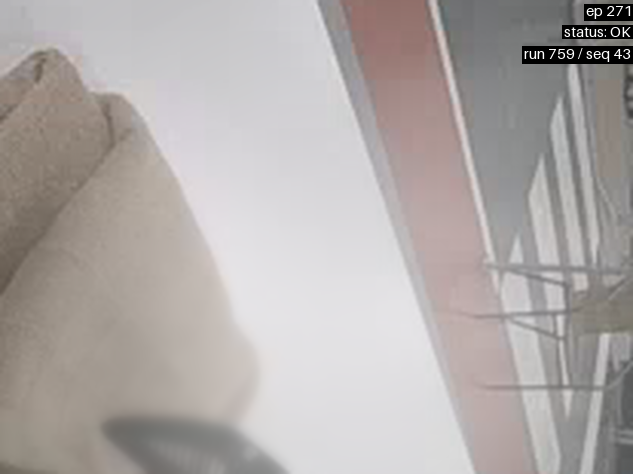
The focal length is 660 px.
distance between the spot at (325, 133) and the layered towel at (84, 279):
28.0 centimetres.
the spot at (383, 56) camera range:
266.5 centimetres.
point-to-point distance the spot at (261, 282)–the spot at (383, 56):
238.4 centimetres.
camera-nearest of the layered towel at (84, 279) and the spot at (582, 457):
The layered towel at (84, 279).
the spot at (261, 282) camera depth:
42.3 centimetres.
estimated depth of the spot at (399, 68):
278.1 centimetres.
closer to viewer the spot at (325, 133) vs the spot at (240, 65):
The spot at (240, 65).
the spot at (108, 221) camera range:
25.4 centimetres.
